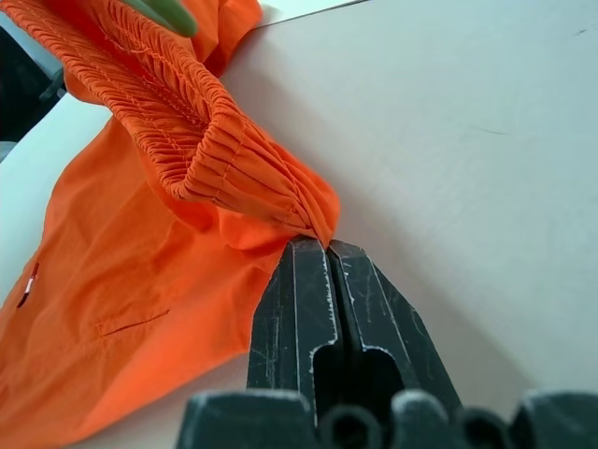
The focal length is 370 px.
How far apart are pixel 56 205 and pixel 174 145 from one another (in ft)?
0.81

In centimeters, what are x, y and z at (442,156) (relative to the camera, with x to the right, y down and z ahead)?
(6.3, -2.8, 15.5)

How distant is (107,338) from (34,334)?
0.07 metres

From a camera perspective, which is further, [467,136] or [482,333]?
[467,136]

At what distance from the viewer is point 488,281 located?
0.377 feet

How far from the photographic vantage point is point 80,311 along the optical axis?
209 millimetres

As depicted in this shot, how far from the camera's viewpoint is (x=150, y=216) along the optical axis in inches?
8.77

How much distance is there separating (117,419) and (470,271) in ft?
0.52

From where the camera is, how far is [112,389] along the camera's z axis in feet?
0.54

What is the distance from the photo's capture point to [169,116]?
112mm

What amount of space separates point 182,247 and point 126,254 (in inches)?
1.63

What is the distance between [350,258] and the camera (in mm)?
74

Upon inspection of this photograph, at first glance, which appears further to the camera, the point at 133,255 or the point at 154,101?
the point at 133,255

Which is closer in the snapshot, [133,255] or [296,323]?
[296,323]

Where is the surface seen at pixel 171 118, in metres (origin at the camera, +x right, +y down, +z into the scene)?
(-0.037, -0.032, 0.111)

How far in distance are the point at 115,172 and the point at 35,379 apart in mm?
144

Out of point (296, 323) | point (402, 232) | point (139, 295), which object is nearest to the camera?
point (296, 323)

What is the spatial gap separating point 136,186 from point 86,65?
0.446ft

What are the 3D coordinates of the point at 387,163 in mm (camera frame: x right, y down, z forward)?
(42, -28, 168)

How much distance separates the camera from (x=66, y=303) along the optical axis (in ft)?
0.70

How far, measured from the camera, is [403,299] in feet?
0.22

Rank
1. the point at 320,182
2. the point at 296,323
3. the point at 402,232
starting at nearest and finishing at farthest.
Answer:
the point at 296,323 < the point at 320,182 < the point at 402,232

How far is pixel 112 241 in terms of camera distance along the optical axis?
0.22 metres
